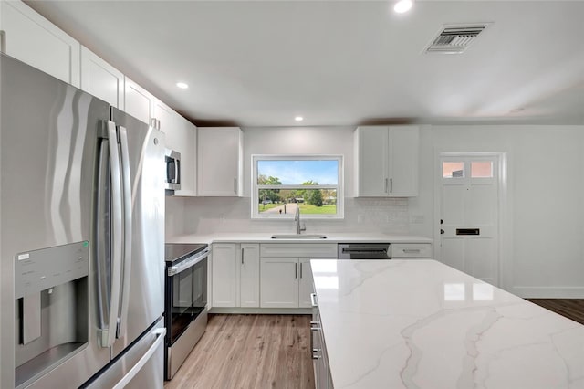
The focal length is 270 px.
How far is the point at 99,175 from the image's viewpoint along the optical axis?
1079 millimetres

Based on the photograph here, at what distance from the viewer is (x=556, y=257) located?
3764 mm

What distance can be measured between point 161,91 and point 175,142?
1.77 ft

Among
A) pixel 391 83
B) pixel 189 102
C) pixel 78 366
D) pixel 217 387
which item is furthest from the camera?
pixel 189 102

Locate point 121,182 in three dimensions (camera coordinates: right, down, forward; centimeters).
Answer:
(-77, -6, 120)

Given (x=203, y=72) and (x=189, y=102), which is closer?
(x=203, y=72)

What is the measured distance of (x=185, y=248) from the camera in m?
2.48

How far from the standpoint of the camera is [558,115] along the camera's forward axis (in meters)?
3.37

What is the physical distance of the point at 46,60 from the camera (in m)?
1.35

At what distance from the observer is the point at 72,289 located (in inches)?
40.0

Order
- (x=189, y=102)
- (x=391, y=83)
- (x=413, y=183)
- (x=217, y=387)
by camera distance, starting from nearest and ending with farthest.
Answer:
1. (x=217, y=387)
2. (x=391, y=83)
3. (x=189, y=102)
4. (x=413, y=183)

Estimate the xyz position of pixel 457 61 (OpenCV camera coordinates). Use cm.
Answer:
(125, -100, 202)

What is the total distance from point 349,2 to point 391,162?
2.37 meters

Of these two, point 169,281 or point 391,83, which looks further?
point 391,83

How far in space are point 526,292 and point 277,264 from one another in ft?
11.6

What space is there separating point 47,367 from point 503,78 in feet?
11.1

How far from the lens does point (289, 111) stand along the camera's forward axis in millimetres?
3186

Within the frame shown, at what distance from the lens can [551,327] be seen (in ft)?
3.32

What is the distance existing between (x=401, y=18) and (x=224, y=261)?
283 centimetres

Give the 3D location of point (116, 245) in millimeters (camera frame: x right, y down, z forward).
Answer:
(-744, 215, 1135)

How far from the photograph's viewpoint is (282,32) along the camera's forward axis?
1.66m

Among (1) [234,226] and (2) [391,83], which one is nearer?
(2) [391,83]

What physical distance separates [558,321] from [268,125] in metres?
3.38
